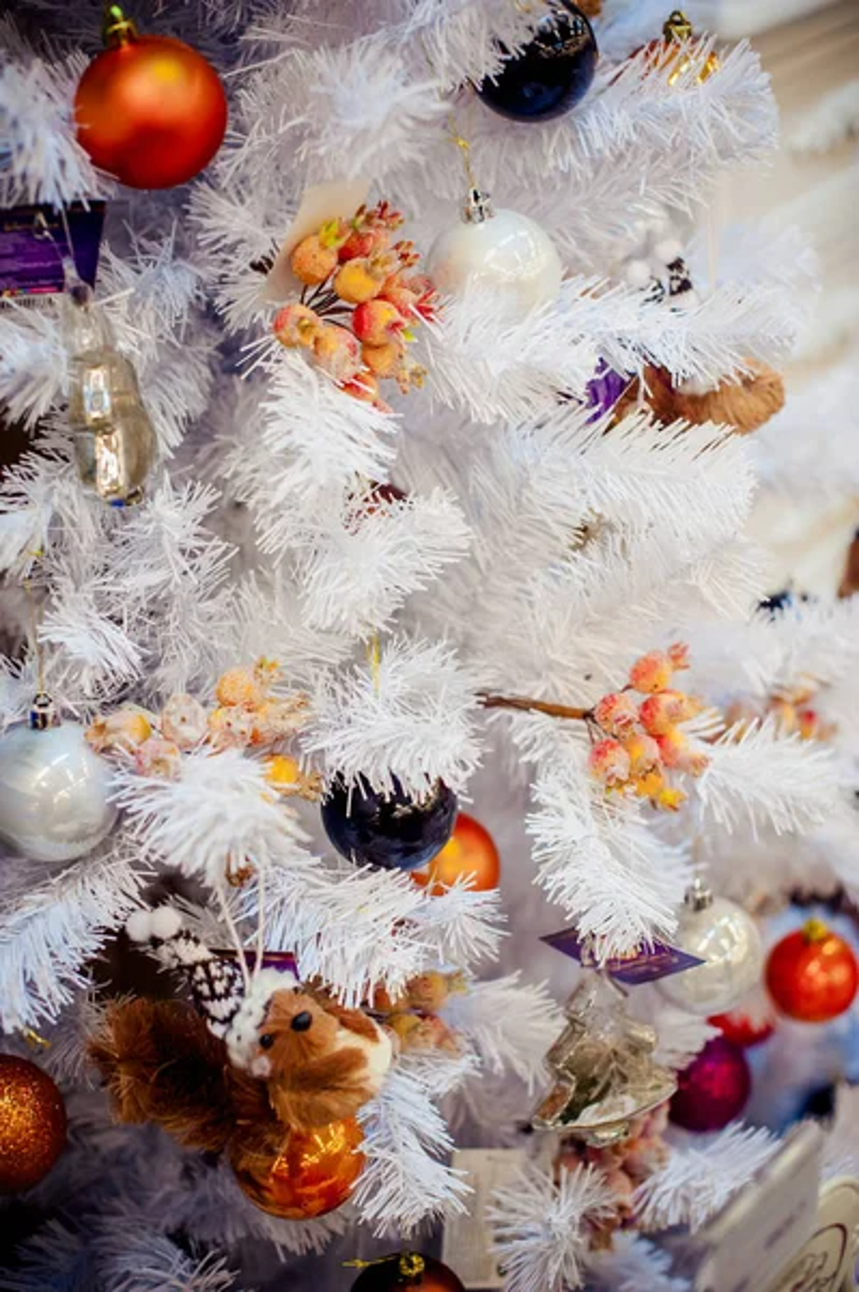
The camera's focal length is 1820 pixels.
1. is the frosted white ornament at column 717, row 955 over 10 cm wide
no
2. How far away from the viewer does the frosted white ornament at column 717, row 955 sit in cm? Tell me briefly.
Close to 101.8 cm.
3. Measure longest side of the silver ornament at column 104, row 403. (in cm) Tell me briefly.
It comes to about 9.4 cm.
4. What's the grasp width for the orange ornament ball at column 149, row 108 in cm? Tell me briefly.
My estimate is 7.5 cm.
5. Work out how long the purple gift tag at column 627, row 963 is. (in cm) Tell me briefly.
I'd put the purple gift tag at column 627, row 963 at 8.0 cm.
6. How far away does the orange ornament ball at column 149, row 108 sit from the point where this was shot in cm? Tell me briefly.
Depth: 72.7 cm.
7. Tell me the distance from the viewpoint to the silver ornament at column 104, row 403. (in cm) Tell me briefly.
The camera is 74.8 cm from the silver ornament at column 104, row 403.
